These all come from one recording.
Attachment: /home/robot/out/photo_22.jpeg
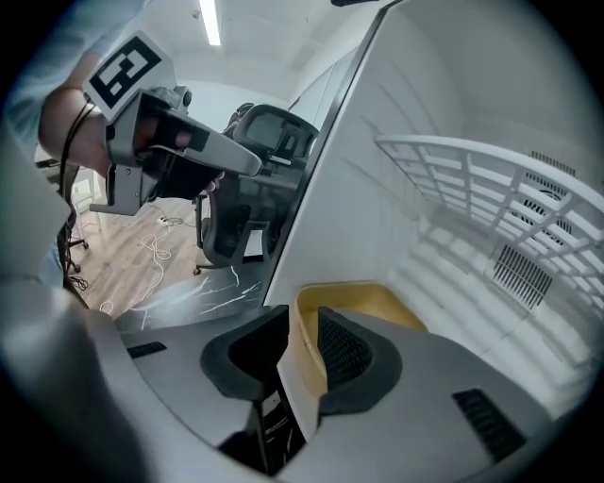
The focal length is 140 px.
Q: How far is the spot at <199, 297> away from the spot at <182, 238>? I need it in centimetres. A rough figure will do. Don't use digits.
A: One hundred eighty-seven centimetres
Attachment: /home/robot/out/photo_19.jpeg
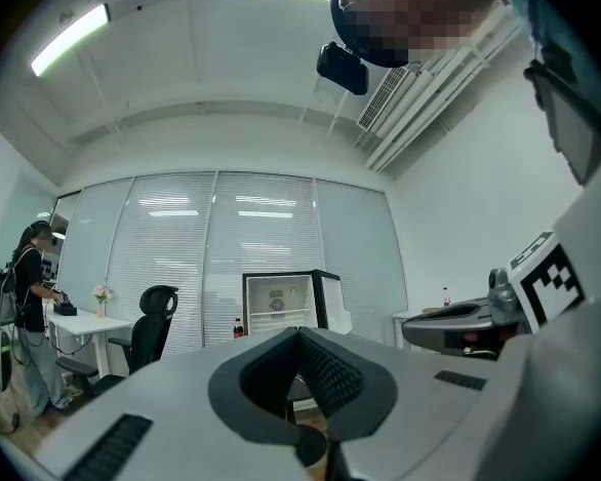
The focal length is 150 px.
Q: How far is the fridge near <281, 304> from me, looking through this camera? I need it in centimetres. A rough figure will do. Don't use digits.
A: One hundred two centimetres
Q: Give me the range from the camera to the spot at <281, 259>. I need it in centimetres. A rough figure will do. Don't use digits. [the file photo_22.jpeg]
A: Fourteen centimetres
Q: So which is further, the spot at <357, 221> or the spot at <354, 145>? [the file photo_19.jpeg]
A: The spot at <354, 145>
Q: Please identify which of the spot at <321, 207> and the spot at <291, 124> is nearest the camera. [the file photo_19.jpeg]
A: The spot at <321, 207>
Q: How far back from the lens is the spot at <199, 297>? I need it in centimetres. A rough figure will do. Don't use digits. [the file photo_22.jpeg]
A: Twenty-three centimetres
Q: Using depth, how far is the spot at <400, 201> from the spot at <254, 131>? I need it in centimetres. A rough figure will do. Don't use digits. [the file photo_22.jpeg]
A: Fifty-six centimetres
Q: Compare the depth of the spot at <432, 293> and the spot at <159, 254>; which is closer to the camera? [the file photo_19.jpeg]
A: The spot at <159, 254>
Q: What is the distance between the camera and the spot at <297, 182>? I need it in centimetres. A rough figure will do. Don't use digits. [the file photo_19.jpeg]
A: One hundred eighty-one centimetres
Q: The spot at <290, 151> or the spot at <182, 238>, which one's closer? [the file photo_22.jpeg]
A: The spot at <290, 151>
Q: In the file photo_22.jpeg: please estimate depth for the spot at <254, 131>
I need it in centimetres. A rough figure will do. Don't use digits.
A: Forty-five centimetres
